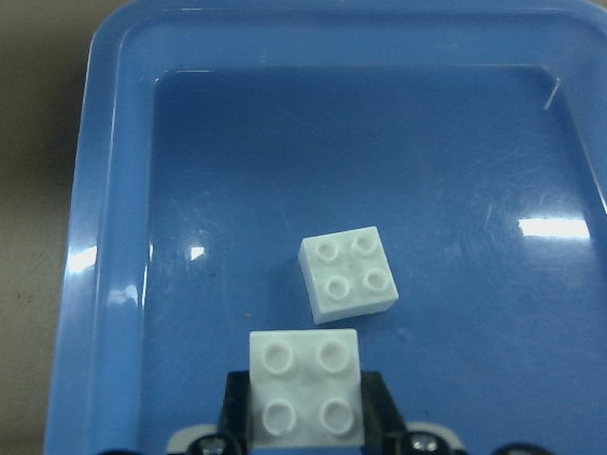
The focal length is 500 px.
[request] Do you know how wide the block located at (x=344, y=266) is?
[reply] Around 0.034 metres
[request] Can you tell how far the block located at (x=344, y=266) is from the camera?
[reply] Around 0.201 metres
